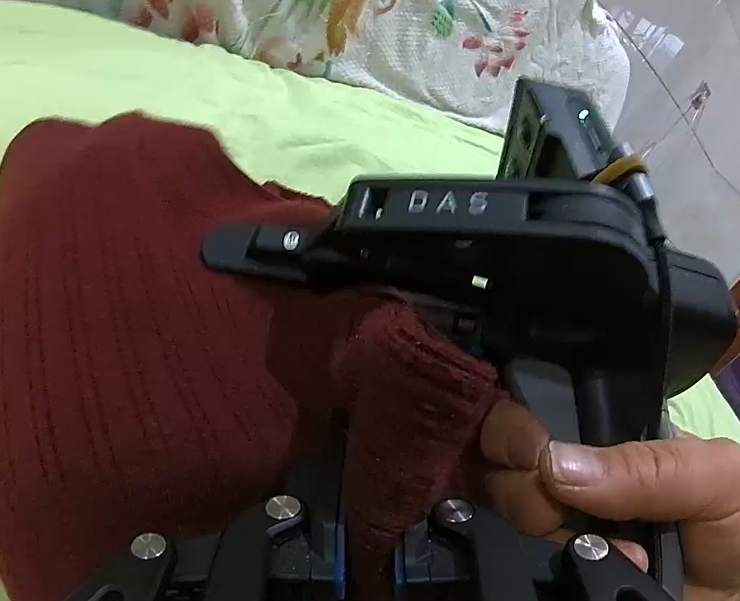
> Estimate the distance from the camera to the point at (608,258).
(1) 388 millimetres
(2) 196 millimetres
(3) 99 millimetres
(3) 99 millimetres
> Estimate how far from the lens the point at (590,528) is.
(1) 103 millimetres
(2) 57 millimetres
(3) 187 millimetres
(4) 32 millimetres
(1) 103 millimetres
> Compute the depth of the point at (310,312) in camera coordinates.
(1) 100 millimetres
(2) 147 millimetres
(2) 147 millimetres
> Distance of the point at (22,82) from the lens?
(1) 806 millimetres
(2) 219 millimetres
(3) 420 millimetres
(4) 114 millimetres
(2) 219 millimetres
> Is the gap between the camera and the point at (673,159) smaller than 2000 millimetres?
(1) No
(2) Yes
(2) Yes
> How far is the point at (310,312) to the point at (673,159)?
(1) 1562 millimetres
(2) 807 millimetres
(3) 417 millimetres
(1) 1562 millimetres
